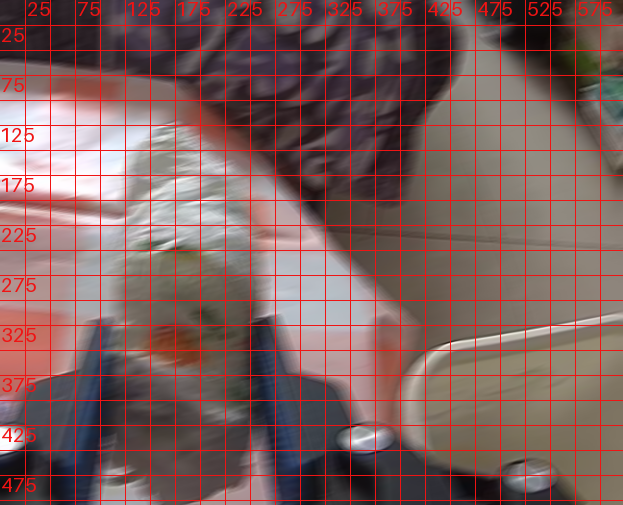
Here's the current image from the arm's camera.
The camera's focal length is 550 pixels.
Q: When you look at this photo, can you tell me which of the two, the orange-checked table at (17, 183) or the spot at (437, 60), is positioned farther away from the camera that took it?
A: The spot at (437, 60)
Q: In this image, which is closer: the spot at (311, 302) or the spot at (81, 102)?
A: The spot at (311, 302)
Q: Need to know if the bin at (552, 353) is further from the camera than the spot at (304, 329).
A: Yes
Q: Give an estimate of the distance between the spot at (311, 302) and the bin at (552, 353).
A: ~17 centimetres
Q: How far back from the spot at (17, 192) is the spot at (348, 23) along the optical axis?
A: ~13 centimetres
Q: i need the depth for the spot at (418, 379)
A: ~29 centimetres
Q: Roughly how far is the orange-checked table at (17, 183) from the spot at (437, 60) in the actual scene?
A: ~42 centimetres
